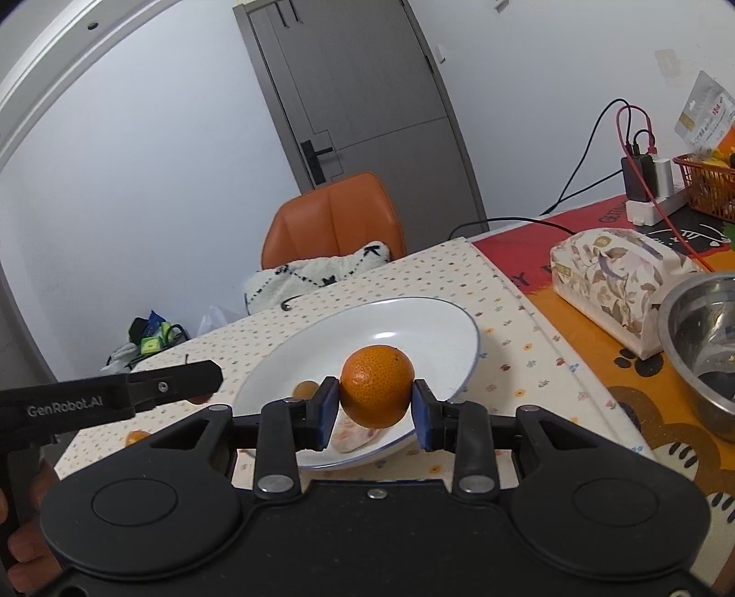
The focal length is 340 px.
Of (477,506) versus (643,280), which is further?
(643,280)

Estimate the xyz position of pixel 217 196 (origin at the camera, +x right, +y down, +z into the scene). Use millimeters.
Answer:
(-841, -566, 1612)

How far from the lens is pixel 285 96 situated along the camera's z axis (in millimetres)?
1445

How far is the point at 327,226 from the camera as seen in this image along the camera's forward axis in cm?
100.8

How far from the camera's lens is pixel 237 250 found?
1.729 metres

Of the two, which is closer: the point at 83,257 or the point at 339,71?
the point at 339,71

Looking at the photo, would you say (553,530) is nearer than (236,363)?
Yes

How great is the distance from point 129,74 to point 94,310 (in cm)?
155.2

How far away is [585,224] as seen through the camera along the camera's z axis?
0.442 meters

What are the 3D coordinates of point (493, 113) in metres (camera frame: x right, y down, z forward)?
(0.458, -0.751, 1.154)

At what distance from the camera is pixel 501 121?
1123 millimetres

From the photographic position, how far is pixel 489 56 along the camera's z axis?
94.6 cm

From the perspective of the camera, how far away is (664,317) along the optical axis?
6.03 inches

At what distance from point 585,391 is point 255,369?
0.273 meters

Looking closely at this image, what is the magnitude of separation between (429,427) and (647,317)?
0.181m

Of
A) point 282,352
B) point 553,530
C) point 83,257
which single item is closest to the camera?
point 553,530

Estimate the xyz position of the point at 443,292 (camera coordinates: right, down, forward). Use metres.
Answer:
(0.079, -0.013, 0.405)

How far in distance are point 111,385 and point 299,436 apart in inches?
5.67

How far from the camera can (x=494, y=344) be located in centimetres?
27.3

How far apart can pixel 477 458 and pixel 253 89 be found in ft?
6.175

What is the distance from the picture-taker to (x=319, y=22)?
1.301m

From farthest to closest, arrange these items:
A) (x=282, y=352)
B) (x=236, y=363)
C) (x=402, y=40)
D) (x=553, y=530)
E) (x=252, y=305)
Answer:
(x=402, y=40), (x=252, y=305), (x=236, y=363), (x=282, y=352), (x=553, y=530)

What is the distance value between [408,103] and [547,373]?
166.9 centimetres
